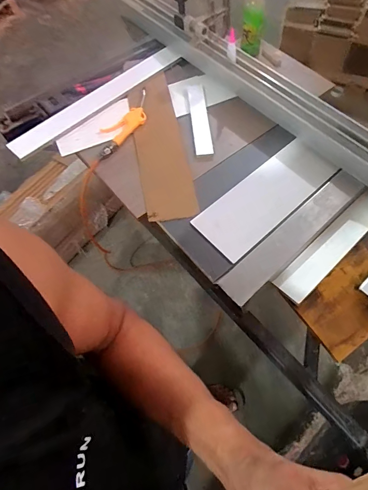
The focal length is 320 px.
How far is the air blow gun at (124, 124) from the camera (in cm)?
91.5
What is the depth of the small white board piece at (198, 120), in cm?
94.2
